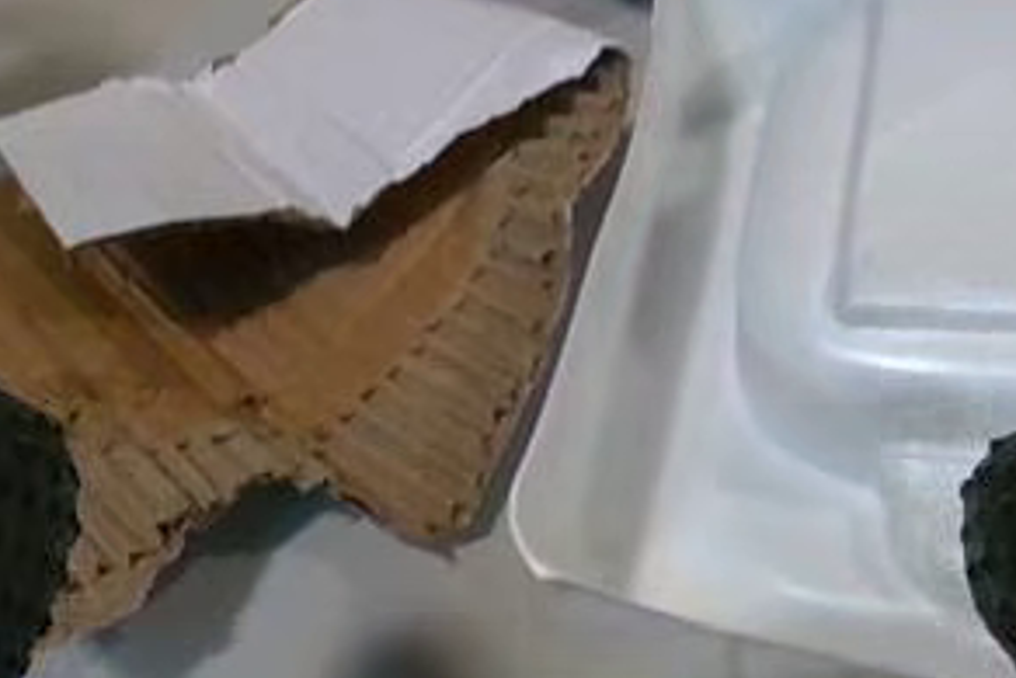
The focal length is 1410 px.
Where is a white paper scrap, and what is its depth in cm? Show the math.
Position in the image: (384, 67)
Edges: (54, 227), (524, 8)
Size in the image = √((524 - 54)² + (227 - 8)²) = 519 px
Actual size ≈ 6.3 cm
Depth = focal length × actual size / size in the image = 1410 × 6.3 / 519 = 17.1 cm
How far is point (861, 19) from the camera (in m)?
0.16
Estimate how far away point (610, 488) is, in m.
0.14
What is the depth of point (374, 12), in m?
0.19
